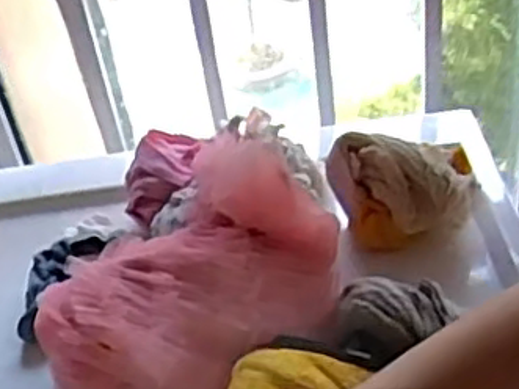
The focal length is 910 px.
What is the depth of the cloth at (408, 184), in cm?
79.9
